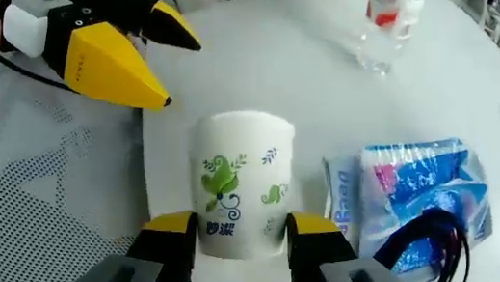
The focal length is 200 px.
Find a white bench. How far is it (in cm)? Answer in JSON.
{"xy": [295, 60], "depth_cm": 23.3}
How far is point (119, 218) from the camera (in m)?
0.152
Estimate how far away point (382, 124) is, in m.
0.168
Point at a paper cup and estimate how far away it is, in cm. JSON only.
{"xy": [242, 183], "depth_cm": 9.4}
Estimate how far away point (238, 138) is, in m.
0.103
